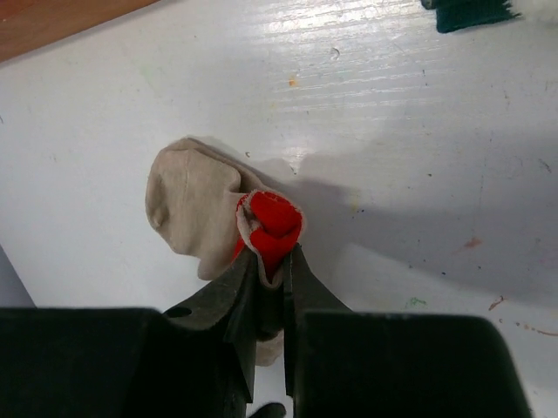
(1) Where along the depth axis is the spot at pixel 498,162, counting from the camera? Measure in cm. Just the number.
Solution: 11.1
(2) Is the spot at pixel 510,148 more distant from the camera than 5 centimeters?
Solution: Yes
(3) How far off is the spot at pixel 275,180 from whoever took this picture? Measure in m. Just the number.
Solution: 0.164
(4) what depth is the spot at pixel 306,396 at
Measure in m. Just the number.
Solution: 0.030
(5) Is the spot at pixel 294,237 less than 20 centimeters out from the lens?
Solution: Yes
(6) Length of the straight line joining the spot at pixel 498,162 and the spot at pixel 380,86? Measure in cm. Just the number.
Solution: 4.6
